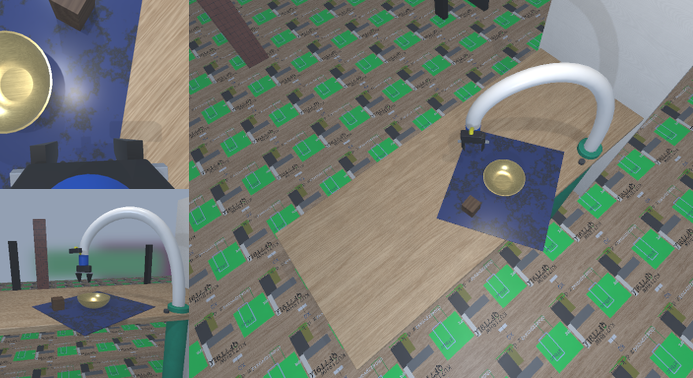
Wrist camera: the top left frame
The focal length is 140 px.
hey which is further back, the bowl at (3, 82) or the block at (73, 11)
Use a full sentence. Of the bowl at (3, 82) and the block at (73, 11), the more distant from the viewpoint is the bowl.
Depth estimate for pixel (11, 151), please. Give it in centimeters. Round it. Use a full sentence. Pixel (11, 151) lies at roughly 23cm from the camera.
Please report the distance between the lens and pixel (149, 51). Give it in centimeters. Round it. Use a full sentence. Pixel (149, 51) appears at a camera distance of 24cm.
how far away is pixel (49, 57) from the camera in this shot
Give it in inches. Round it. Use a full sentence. Seen from the camera, pixel (49, 57) lies at a depth of 9in.
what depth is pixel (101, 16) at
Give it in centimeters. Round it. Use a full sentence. From where the picture was taken, pixel (101, 16) is about 24cm away.
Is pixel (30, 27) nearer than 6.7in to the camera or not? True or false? false
